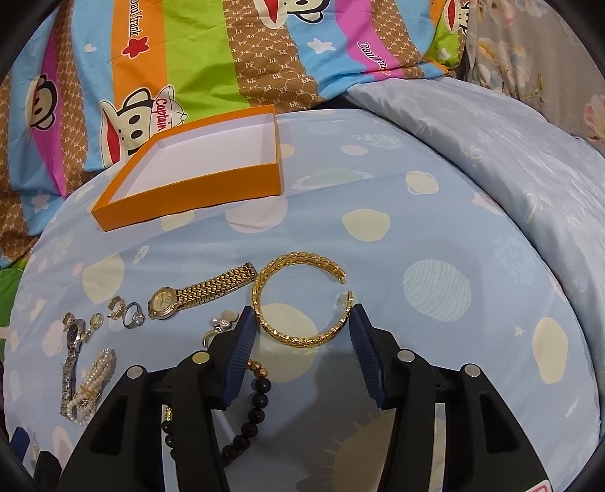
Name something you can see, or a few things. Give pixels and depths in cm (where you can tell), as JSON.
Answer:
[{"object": "gold bangle", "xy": [302, 299]}, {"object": "orange box", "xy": [196, 196], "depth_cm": 18.3}]

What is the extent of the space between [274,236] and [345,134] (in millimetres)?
197

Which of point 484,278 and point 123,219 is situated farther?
point 123,219

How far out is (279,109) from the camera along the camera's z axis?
40.5 centimetres

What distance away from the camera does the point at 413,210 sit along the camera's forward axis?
175 millimetres

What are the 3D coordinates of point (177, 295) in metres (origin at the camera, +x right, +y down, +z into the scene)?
(-0.082, 0.027, 0.135)

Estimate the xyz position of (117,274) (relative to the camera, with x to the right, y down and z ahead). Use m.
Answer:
(-0.155, 0.016, 0.149)

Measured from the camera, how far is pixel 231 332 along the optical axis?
0.310 feet

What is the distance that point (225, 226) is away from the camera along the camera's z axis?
0.174 metres

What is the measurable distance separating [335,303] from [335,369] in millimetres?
38

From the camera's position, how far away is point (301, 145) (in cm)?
25.7

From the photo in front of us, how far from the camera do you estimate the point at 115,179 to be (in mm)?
205

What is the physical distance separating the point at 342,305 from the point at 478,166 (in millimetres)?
214

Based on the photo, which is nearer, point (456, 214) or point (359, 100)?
point (456, 214)

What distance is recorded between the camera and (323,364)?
10.8 cm

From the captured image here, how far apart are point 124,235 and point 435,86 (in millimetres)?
693

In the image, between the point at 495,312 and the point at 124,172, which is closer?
the point at 495,312

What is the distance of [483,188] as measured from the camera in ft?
0.631
